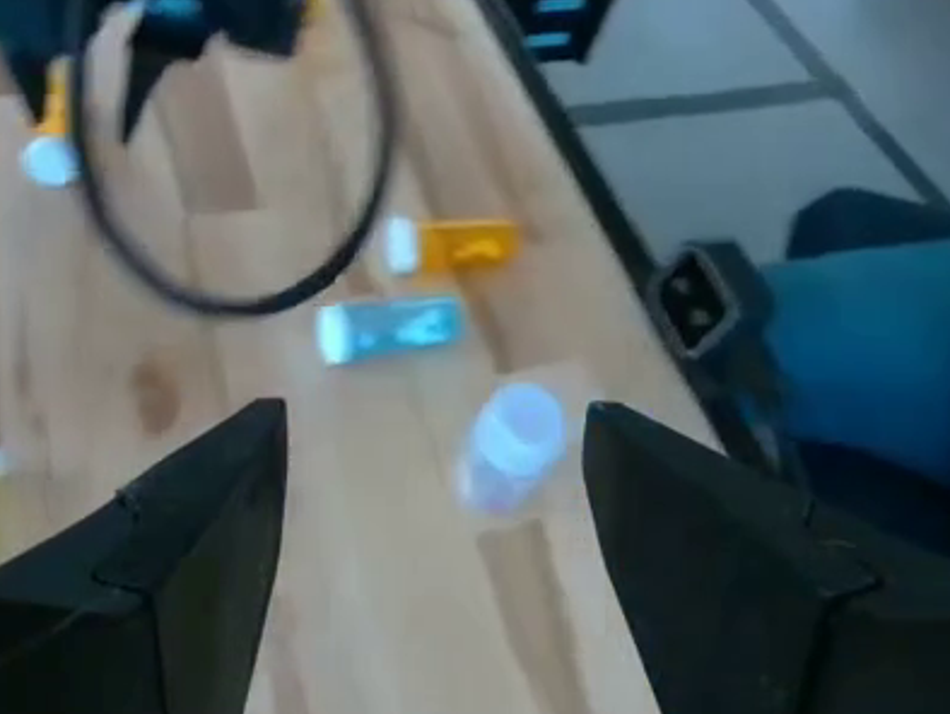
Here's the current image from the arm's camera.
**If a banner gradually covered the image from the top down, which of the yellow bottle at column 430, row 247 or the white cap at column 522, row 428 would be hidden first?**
the yellow bottle

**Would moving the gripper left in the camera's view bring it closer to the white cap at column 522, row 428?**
no

